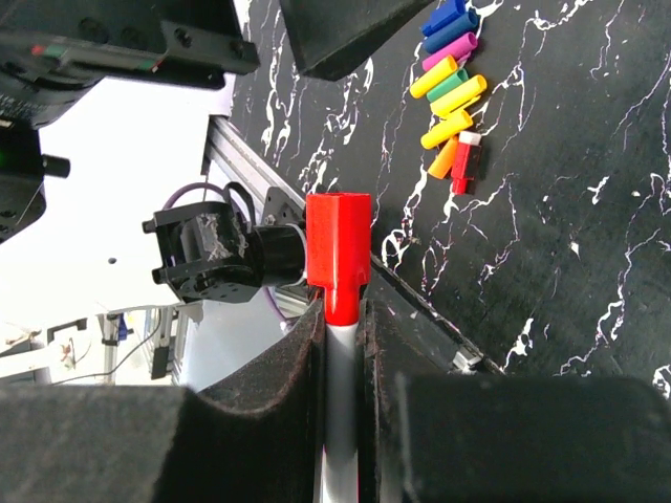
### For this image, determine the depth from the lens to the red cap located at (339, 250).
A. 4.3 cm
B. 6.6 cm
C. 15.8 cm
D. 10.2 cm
D. 10.2 cm

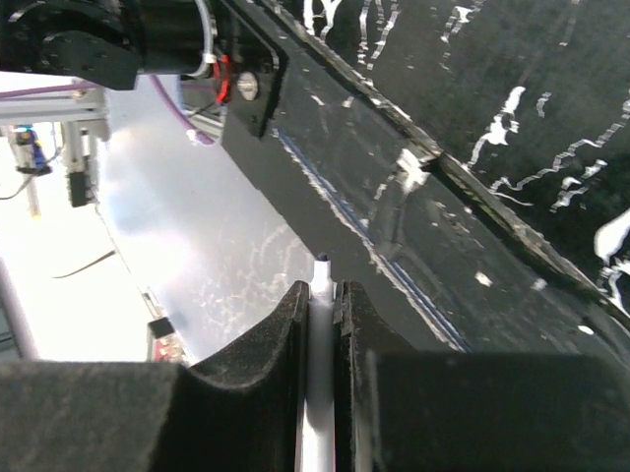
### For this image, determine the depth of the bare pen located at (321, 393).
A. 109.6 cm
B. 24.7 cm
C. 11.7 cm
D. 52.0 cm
C. 11.7 cm

